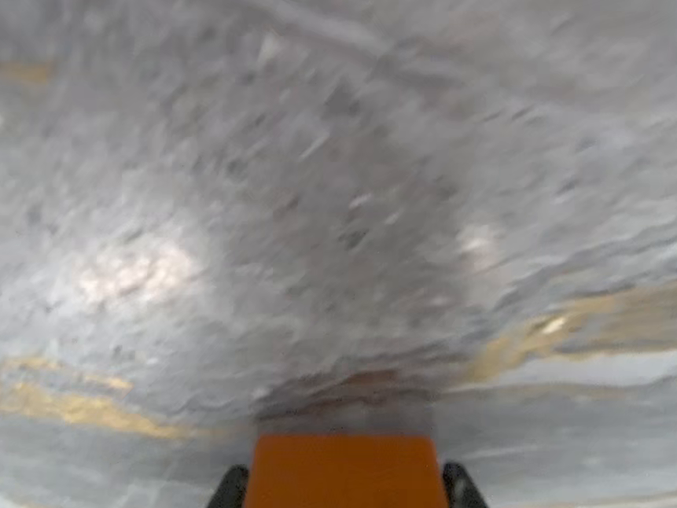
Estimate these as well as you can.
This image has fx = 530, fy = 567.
Of the two, the spot at pixel 589,461 and the spot at pixel 533,31, which one is farther back?
The spot at pixel 589,461.

distance from camera to the spot at pixel 138,318?
9.6 cm.

How far away does the spot at pixel 288,351 sit from the point where this was shot?
9.9 cm.

Camera-to-spot at pixel 284,368 range?
10.0 cm.

distance from camera to the spot at pixel 597,33?
7.9 cm.

Compute the depth of the spot at pixel 586,37 in camera coordinates.
7.9 cm.

Work out how far the spot at pixel 138,318 is from the spot at pixel 288,351.
2.7 cm.

Could you tell me how far apart the spot at pixel 589,461 and the spot at pixel 284,368 really are?
6.4 cm.

